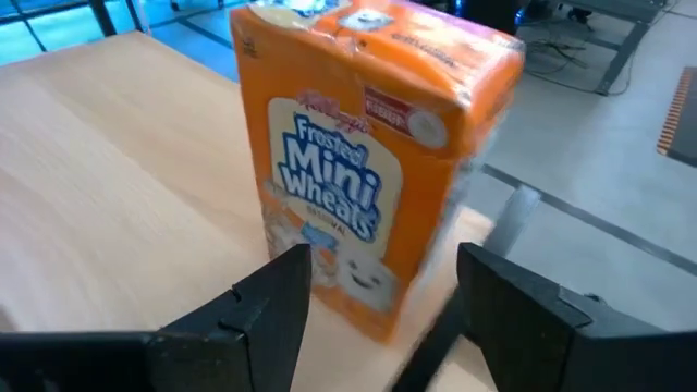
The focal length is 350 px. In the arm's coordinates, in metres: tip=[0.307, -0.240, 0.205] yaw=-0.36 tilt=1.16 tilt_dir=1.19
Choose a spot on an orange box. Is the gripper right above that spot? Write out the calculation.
Orange box: at (378, 80)
Going straight down, the gripper lands at: (376, 327)
Gap right in the image ≈ -0.008 m
Gap up in the image ≈ 0.014 m
Image right, in the arm's axes = (cos(yaw), sin(yaw)) = (cos(-0.36), sin(-0.36)) = (0.936, -0.352)
Image up, in the arm's axes = (-sin(yaw), cos(yaw)) = (0.352, 0.936)
Move = gap right × image right + gap up × image up = -0.008 × (0.936, -0.352) + 0.014 × (0.352, 0.936) = (-0.003, 0.016) m
Goal = tip + move = (0.307, -0.240) + (-0.003, 0.016) = (0.304, -0.224) m
Length of the move = √((-0.003)² + 0.016²) = 0.016 m
Lined up (within 0.02 m)? 0.016 < 0.02, so yes
